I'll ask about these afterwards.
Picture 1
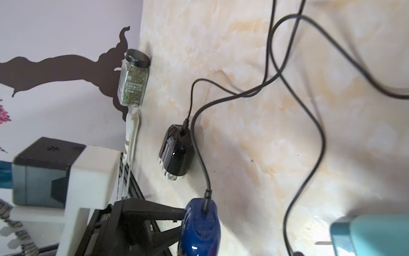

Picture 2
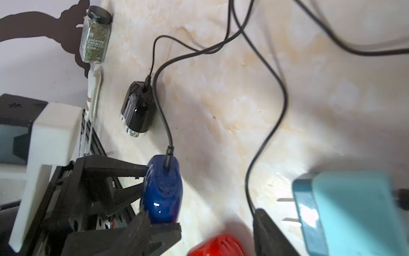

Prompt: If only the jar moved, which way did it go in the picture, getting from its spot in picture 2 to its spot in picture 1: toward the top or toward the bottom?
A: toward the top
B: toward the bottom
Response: B

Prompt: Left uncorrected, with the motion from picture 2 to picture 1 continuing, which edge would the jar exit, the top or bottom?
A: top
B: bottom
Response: B

